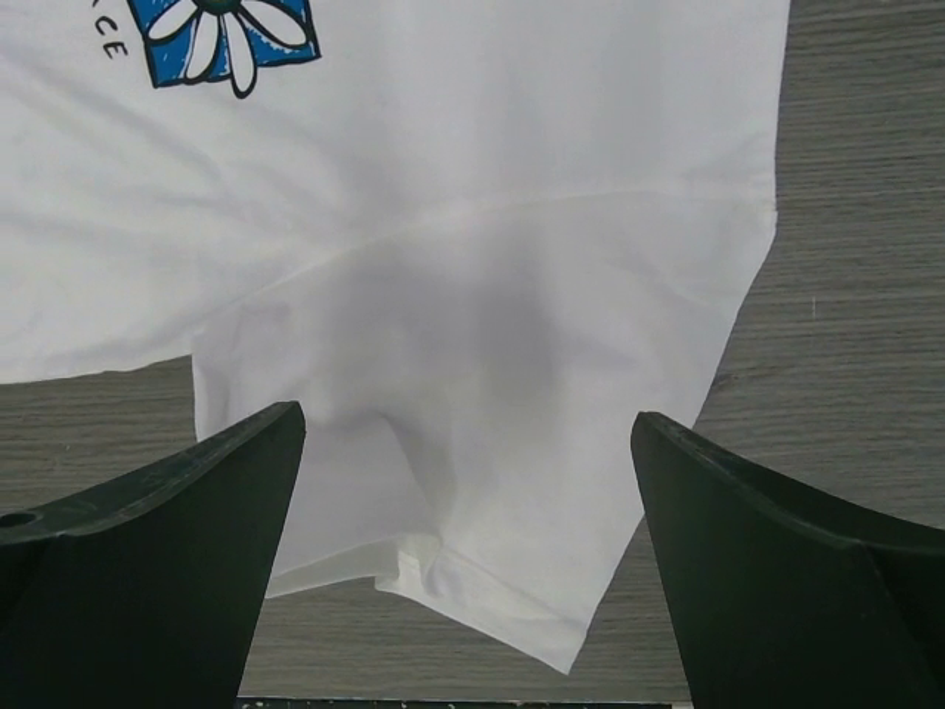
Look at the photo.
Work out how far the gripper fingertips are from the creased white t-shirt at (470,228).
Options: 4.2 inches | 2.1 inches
4.2 inches
